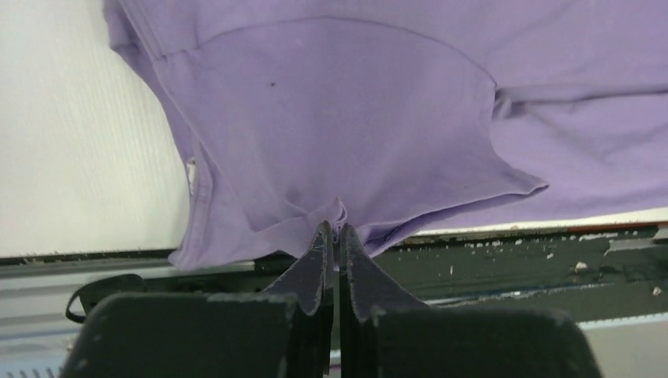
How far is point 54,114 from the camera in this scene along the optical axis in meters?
0.24

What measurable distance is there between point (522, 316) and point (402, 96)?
0.23m

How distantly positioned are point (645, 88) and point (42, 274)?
0.53m

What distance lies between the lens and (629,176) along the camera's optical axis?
0.31 m

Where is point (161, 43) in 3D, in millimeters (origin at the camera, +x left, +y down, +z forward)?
(114, -95, 215)

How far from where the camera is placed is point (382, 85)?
0.24 m

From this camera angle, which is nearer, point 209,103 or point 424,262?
point 209,103

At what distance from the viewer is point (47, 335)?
0.31 metres

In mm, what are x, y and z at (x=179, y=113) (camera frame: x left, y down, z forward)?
(115, -56, 242)

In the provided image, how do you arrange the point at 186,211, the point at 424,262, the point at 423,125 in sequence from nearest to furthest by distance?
the point at 423,125, the point at 186,211, the point at 424,262

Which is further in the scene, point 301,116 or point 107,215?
point 107,215

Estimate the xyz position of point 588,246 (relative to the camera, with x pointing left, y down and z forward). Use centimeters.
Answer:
(-25.5, 5.6, 34.7)

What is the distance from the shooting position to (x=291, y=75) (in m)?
0.23

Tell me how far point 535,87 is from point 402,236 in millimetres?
160

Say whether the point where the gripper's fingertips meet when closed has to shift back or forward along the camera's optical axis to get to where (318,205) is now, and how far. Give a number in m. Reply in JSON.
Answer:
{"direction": "forward", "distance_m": 0.118}

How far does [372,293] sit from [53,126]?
0.28 m

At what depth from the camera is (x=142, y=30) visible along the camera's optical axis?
21.0 cm

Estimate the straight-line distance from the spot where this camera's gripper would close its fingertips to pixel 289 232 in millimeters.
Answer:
123

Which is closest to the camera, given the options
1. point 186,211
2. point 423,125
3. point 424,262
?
point 423,125

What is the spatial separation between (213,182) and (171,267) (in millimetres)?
98

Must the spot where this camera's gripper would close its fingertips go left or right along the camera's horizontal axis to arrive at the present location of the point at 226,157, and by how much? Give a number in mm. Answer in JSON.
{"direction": "left", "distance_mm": 80}

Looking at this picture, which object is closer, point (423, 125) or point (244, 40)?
point (244, 40)

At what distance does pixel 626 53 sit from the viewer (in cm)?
26.6

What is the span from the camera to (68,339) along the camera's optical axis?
31.3 centimetres

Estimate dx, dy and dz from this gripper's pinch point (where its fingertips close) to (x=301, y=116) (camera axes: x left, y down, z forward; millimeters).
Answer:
(27, -72, 95)

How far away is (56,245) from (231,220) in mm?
151

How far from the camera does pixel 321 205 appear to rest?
267 mm
